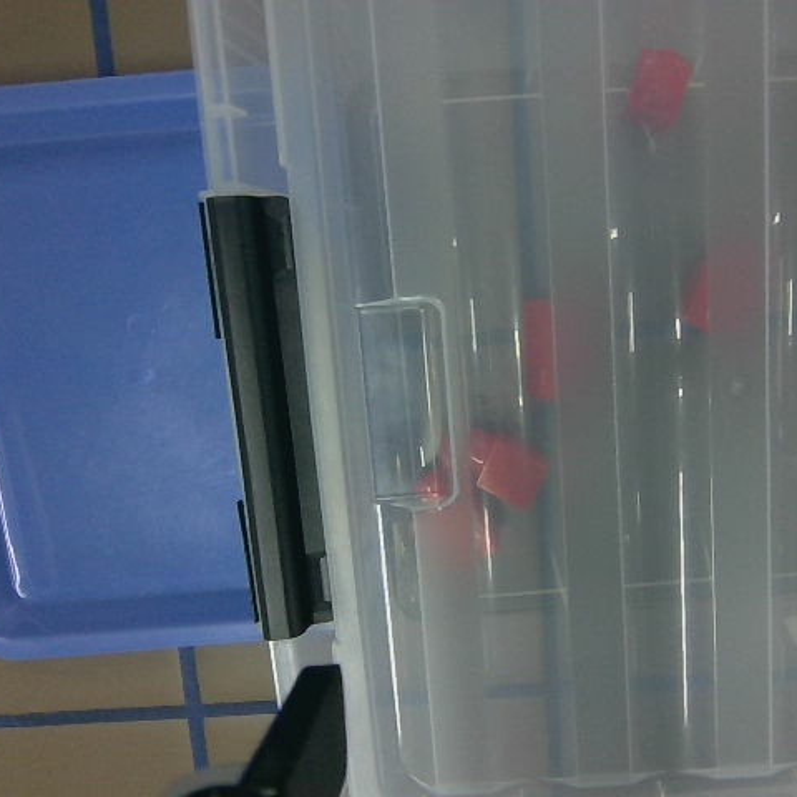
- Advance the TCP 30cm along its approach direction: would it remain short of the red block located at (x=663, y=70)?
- No
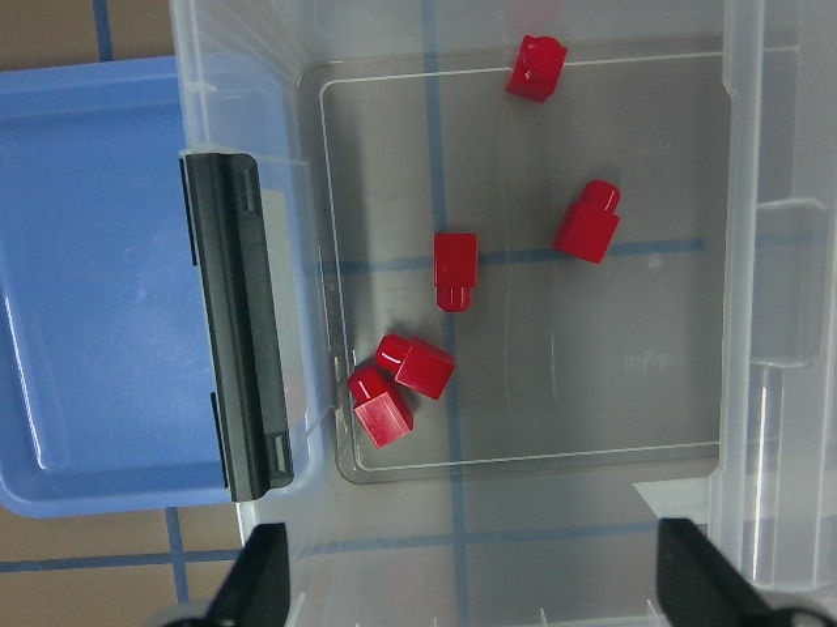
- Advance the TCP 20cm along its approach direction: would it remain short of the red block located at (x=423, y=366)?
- Yes
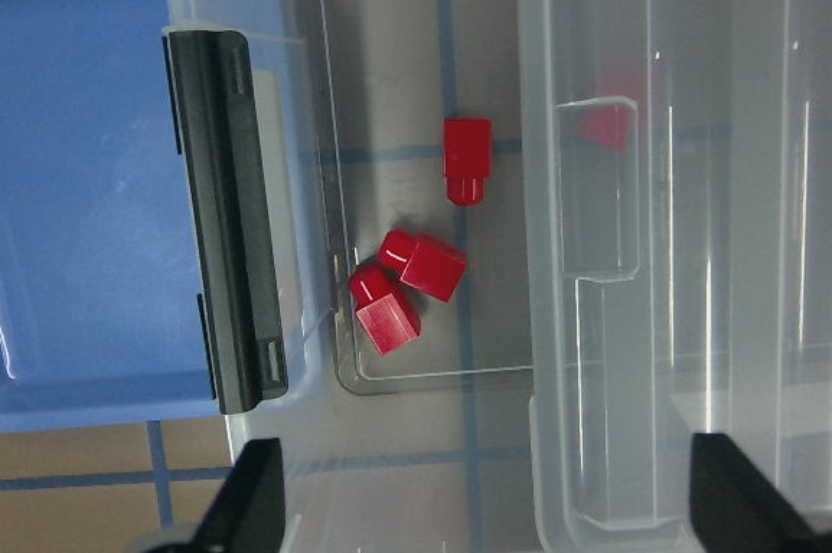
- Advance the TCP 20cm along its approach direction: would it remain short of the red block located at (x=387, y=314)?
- Yes
